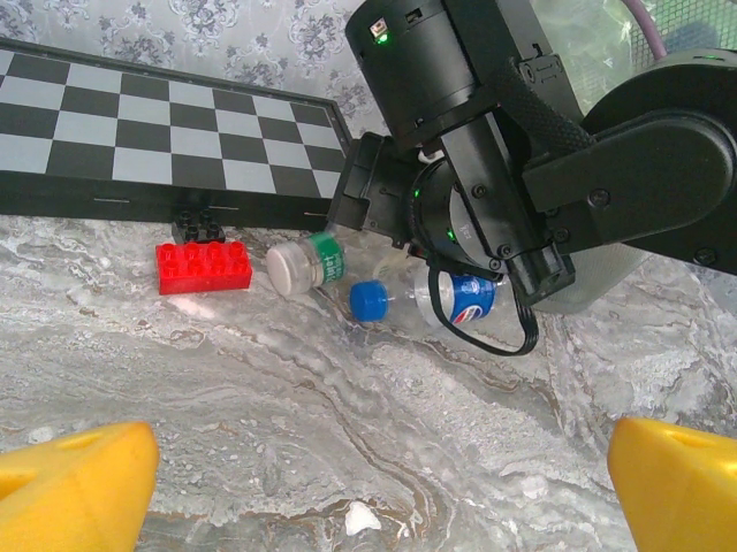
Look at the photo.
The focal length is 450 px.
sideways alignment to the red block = 5 inches left.
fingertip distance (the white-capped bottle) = 10 inches.
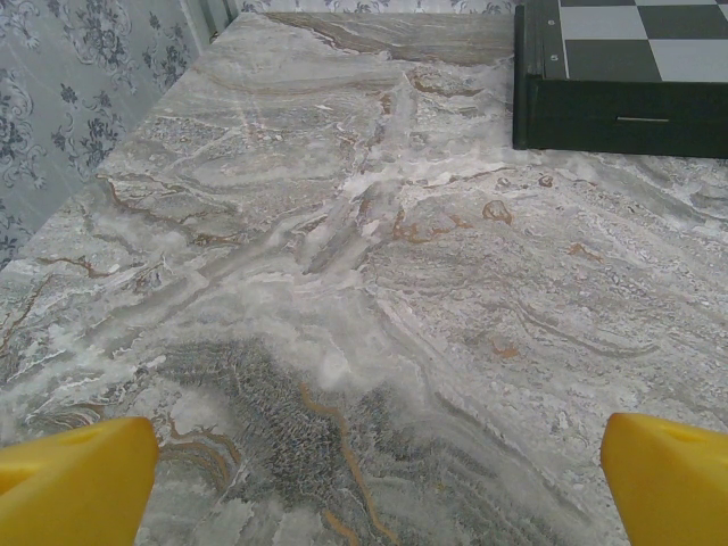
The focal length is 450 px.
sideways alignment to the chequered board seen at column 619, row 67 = 5 inches right.
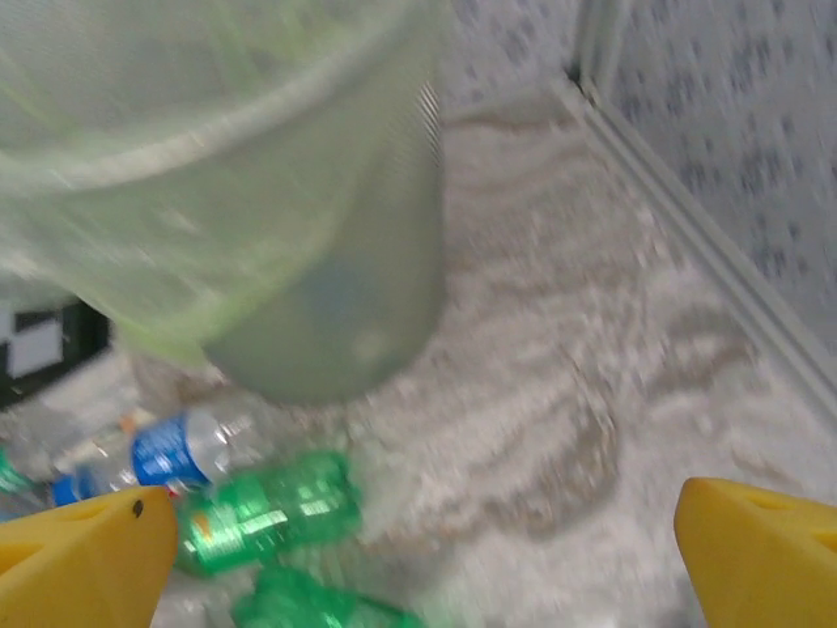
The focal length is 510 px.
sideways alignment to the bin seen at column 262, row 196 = 2 inches left.
